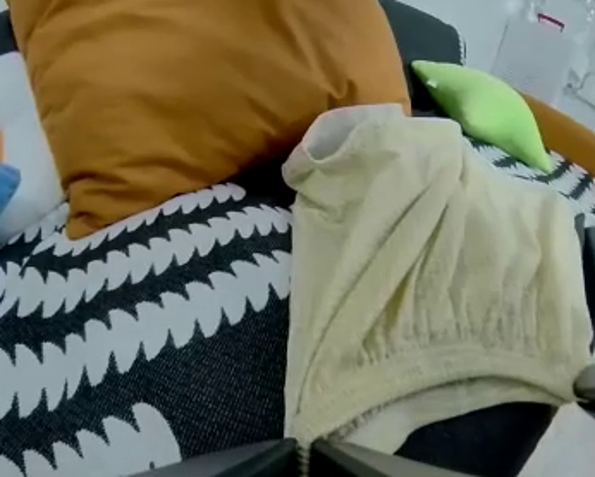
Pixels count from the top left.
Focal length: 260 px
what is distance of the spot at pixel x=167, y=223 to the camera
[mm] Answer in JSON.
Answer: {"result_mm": 215}
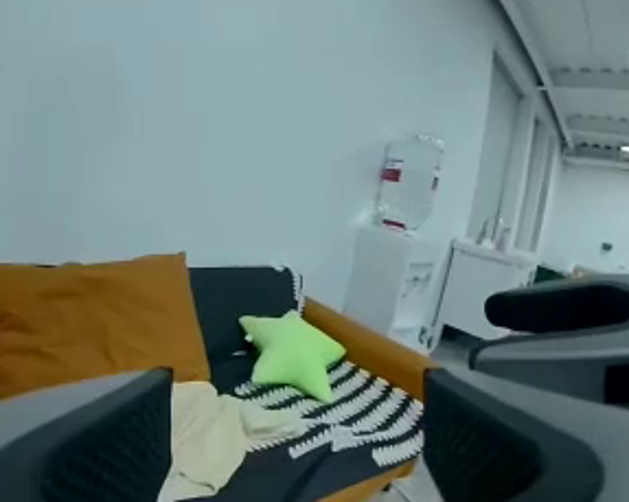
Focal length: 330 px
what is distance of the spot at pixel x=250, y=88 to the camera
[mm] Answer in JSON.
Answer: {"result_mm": 968}
